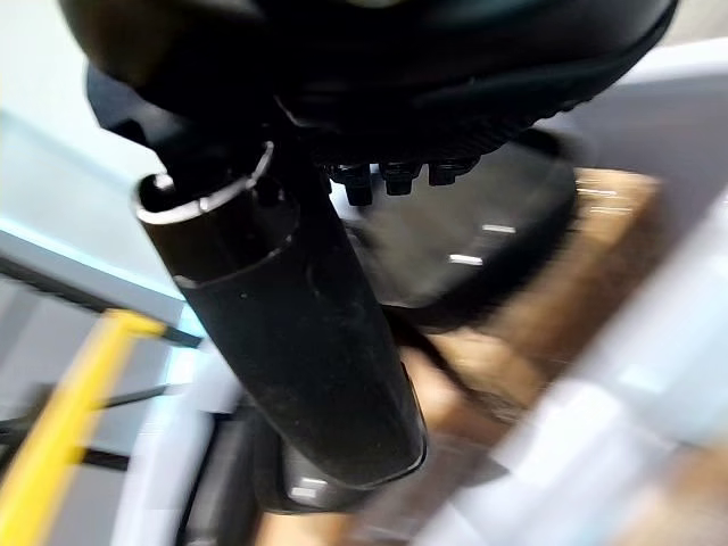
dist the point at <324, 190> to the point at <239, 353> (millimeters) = 34
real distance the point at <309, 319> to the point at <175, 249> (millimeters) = 24
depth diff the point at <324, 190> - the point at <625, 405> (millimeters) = -108
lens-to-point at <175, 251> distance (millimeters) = 53
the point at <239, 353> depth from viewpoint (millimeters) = 64
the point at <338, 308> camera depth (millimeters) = 63
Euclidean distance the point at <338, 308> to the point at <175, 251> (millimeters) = 28
